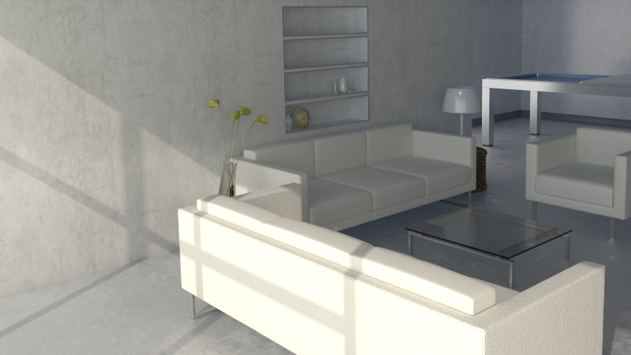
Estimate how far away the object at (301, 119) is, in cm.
532.4
